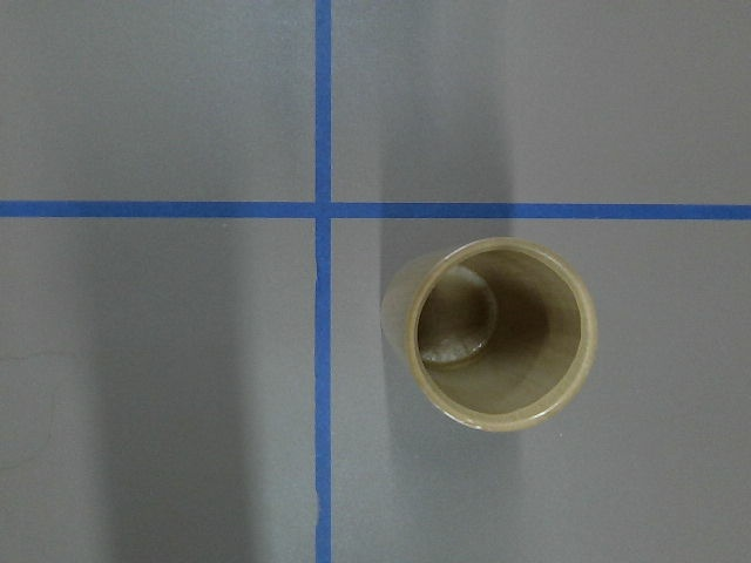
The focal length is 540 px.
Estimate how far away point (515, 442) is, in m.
0.357
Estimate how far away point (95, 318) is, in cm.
33.5
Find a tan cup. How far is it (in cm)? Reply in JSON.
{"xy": [500, 333], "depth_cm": 33.6}
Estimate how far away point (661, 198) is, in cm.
35.9
